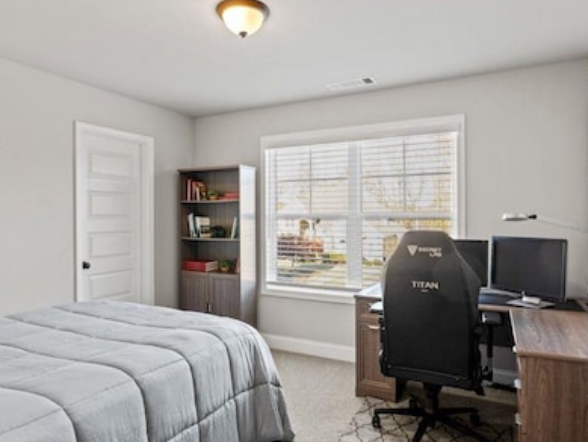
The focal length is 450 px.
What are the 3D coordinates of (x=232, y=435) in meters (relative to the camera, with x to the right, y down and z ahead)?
(-0.31, 1.08, 2.23)

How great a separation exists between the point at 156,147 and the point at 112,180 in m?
0.64

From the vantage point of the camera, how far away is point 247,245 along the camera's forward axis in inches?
181

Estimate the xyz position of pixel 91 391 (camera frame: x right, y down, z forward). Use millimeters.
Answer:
(-774, 649, 1682)

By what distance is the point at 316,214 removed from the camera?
4504mm

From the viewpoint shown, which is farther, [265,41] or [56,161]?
[56,161]

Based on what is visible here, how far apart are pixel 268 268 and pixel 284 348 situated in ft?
2.76

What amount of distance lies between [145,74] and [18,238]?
162 centimetres

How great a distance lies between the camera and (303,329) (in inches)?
177

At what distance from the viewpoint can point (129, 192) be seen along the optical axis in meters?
4.41

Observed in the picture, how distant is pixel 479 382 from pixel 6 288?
3.26 metres

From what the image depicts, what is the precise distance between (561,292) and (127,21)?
10.6 feet

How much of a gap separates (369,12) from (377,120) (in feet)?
5.22

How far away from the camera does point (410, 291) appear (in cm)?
249

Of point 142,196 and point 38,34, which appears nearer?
point 38,34

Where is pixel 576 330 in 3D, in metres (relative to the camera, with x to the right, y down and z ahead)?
(1.48, 0.58, 2.37)

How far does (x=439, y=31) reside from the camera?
287 cm

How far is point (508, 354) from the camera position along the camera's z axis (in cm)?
361

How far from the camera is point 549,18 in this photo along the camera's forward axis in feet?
8.91

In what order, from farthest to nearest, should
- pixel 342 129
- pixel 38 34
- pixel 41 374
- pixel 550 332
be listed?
pixel 342 129, pixel 38 34, pixel 550 332, pixel 41 374

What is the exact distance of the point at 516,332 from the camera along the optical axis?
2.34 m

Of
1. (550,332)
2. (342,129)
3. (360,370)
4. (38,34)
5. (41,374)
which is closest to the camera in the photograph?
(41,374)

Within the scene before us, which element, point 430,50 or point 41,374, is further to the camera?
point 430,50
